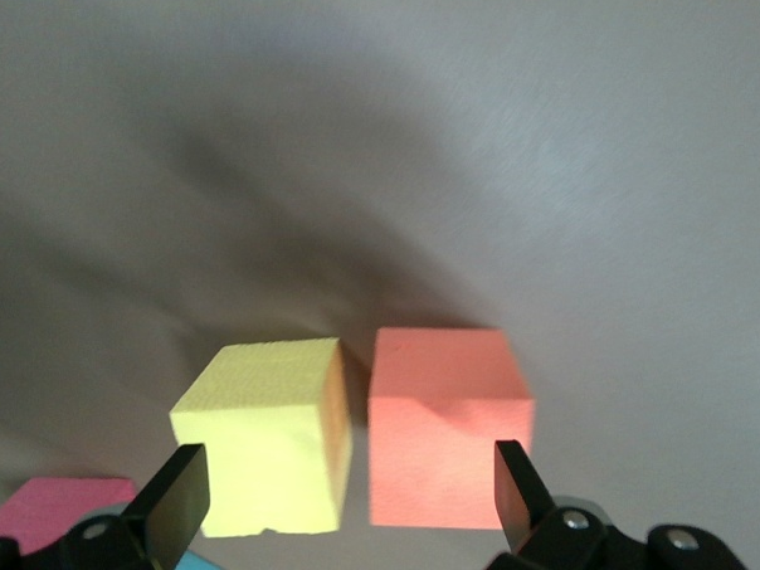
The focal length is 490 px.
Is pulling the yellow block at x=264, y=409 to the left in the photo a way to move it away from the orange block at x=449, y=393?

yes

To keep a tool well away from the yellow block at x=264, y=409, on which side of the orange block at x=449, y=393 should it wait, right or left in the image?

right

